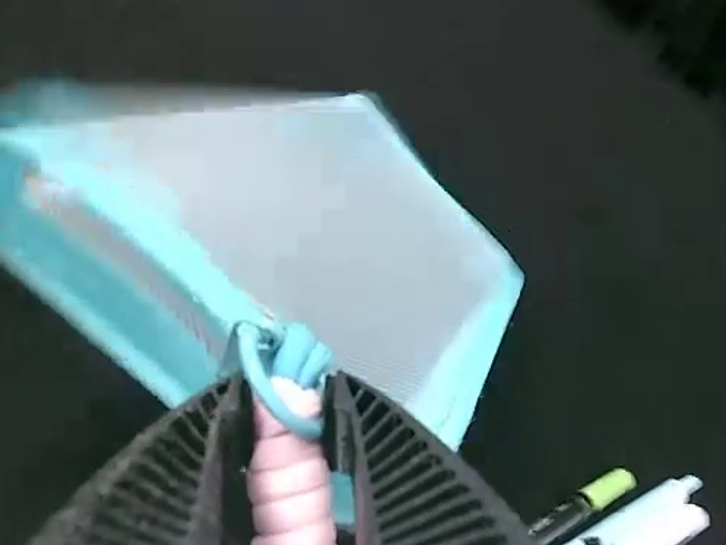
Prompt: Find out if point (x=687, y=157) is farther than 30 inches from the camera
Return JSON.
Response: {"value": false}

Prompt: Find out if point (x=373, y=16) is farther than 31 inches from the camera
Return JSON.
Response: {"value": false}

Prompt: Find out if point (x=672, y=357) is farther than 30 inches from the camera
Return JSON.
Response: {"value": false}

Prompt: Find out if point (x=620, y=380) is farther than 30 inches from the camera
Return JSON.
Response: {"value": false}

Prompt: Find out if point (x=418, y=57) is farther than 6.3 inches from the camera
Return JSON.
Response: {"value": true}

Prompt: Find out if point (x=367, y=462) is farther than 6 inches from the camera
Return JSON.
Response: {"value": false}

